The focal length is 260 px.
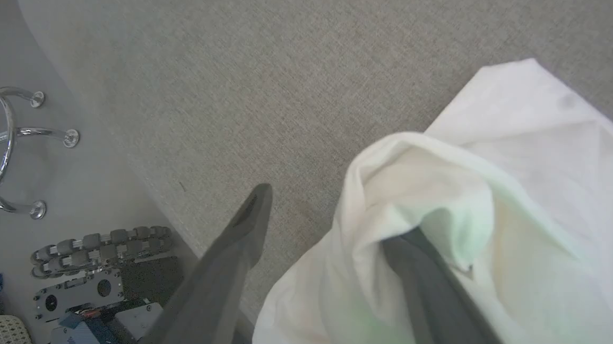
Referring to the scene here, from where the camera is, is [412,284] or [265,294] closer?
[412,284]

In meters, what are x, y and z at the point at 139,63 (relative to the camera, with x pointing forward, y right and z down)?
(0.189, -0.122, -0.079)

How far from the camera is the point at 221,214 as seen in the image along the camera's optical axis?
161mm

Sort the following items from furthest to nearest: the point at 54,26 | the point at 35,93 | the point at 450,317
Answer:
the point at 35,93 > the point at 54,26 > the point at 450,317

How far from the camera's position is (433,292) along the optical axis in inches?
2.59

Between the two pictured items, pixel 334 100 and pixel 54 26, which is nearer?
pixel 334 100

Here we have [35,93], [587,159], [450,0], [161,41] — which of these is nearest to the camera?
[587,159]

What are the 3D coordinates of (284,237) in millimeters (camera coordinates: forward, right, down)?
(148, -12, 37)

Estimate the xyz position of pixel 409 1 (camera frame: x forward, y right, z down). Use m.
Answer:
(0.142, 0.058, -0.096)

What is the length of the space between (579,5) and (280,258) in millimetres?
211

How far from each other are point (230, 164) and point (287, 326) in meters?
0.097

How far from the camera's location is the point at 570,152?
11.2cm

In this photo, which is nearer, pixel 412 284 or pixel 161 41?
pixel 412 284

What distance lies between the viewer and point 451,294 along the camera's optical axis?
0.209ft

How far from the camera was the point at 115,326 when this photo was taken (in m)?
0.403

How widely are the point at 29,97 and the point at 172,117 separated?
33.77 inches

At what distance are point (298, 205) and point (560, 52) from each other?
157 millimetres

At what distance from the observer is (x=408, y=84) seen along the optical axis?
0.452ft

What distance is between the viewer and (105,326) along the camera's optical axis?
1.311ft

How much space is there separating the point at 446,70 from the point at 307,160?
0.088 metres

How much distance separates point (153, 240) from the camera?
1.487 ft

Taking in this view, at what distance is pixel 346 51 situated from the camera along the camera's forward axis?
14.7 cm

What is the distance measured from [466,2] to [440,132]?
77 millimetres
